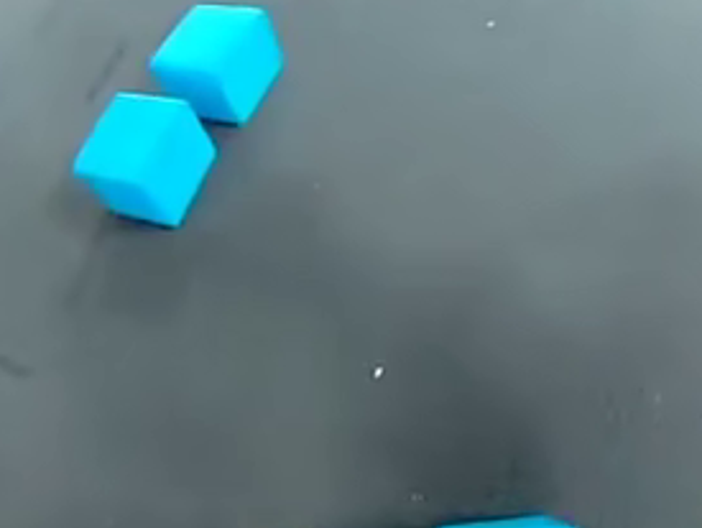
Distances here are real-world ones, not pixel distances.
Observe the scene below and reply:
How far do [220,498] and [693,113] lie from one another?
0.200m

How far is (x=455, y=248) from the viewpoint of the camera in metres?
0.153

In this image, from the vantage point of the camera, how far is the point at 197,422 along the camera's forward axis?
146 mm

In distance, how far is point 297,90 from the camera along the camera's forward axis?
187 mm

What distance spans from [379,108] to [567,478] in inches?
5.13

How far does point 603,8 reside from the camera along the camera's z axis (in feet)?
0.612

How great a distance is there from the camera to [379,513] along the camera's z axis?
5.04 inches

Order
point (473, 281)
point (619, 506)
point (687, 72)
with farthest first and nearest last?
point (687, 72) → point (473, 281) → point (619, 506)

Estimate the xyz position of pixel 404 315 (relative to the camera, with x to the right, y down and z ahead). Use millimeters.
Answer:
(15, 14, 147)

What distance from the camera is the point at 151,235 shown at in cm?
17.4

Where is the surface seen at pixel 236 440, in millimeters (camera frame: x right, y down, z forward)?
(-34, 47, 142)

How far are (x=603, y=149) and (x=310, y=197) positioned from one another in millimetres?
95

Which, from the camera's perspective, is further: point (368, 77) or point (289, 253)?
point (368, 77)

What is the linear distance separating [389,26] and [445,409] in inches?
5.62

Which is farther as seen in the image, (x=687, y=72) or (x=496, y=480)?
(x=687, y=72)

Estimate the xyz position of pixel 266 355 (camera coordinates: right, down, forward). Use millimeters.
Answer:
(-24, 25, 150)

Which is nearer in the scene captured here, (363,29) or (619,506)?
(619,506)

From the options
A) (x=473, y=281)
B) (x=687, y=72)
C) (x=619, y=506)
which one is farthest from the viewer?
(x=687, y=72)

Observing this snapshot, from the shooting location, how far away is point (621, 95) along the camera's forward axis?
167 mm

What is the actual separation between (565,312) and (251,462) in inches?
3.82

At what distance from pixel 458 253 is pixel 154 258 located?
0.321 ft

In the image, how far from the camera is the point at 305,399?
0.143 m

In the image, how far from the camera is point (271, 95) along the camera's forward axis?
18.8cm
